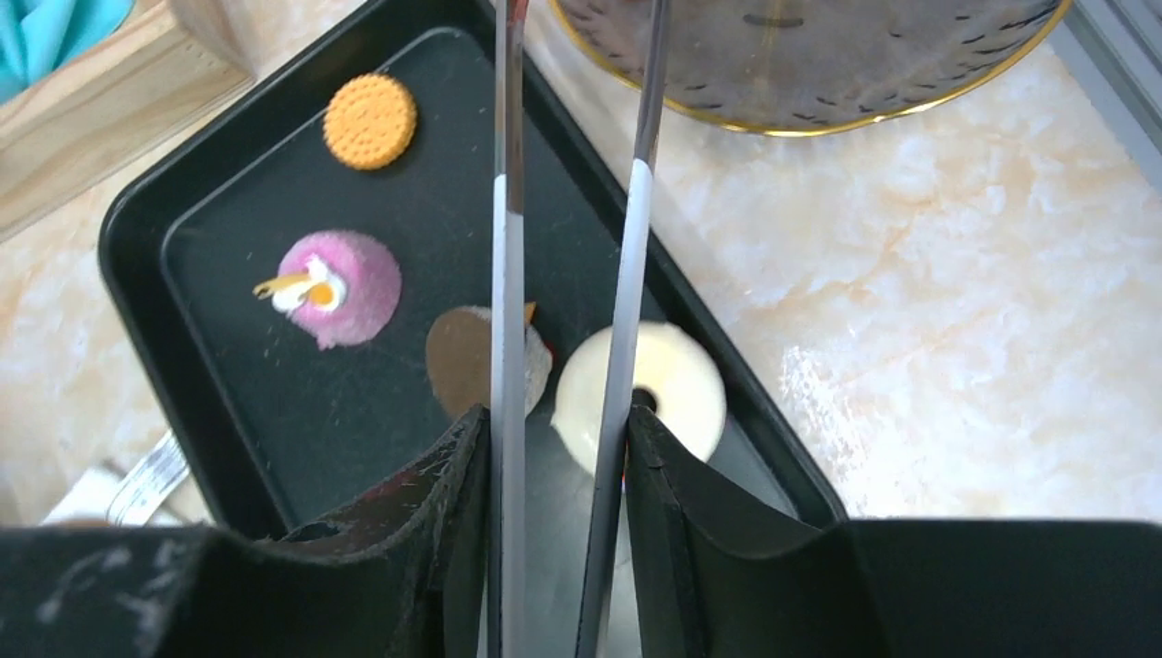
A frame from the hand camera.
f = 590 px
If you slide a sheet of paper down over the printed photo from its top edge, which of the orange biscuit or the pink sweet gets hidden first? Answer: The orange biscuit
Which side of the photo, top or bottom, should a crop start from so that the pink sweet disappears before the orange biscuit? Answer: Bottom
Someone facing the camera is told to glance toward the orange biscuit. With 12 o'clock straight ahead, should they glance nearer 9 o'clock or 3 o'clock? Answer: 3 o'clock
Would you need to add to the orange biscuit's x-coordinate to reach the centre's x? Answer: Yes
